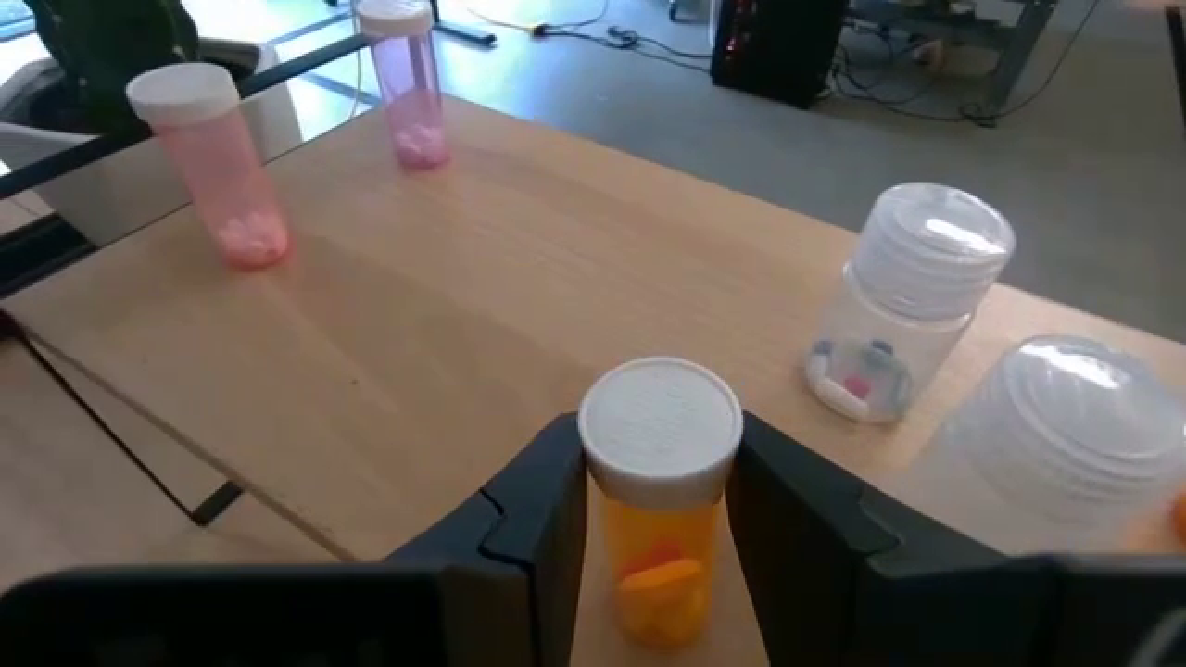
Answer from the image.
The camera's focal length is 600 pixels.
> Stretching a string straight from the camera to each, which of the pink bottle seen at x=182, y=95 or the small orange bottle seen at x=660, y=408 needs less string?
the small orange bottle
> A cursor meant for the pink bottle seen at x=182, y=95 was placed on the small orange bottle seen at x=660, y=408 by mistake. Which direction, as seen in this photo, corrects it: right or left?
left
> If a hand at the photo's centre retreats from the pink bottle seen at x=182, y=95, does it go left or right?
right
